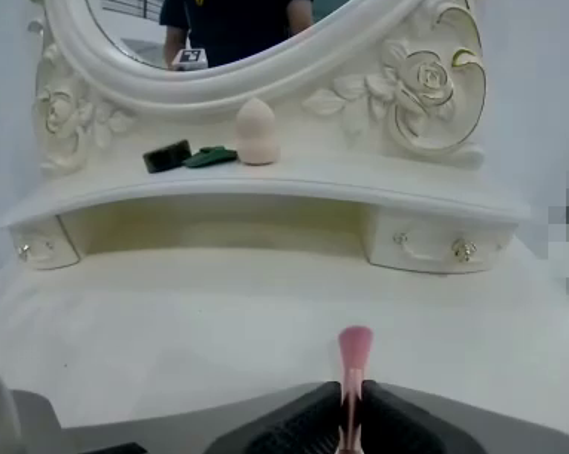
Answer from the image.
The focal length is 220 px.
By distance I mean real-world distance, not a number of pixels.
How long would a straight line from point (250, 337) to point (419, 134) be? Tell me briefly. -> Approximately 11.4 in.
Give me the depth of the beige sponge located at (259, 131). Tell me briefly. -> I'd estimate 8.0 in.
Compared to point (250, 337), how much farther from the lens is point (458, 88)? Tell me briefly. -> Approximately 1.4 in.
Is point (315, 106) more remote from the camera than point (495, 330)? Answer yes or no. -> Yes.
